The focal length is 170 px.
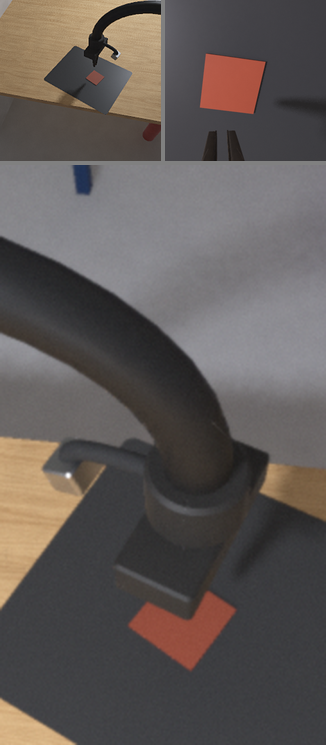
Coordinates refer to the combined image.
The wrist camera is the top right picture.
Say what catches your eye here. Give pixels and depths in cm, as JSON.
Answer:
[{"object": "tile", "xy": [231, 83], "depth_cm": 19.9}]

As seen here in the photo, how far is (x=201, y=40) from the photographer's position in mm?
180

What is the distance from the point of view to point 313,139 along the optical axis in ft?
0.809

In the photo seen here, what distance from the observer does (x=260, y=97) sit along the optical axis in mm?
214

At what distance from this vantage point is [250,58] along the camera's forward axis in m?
0.195

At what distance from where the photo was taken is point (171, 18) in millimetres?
167

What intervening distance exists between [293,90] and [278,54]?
0.052 metres

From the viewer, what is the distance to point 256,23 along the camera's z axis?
183 millimetres

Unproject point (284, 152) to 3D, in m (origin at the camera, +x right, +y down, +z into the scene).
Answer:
(0.055, 0.102, 0.248)

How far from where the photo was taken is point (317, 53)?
0.205m

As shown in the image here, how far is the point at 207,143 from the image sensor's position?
0.377ft

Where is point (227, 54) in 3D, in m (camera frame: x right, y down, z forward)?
(-0.020, -0.030, 0.189)
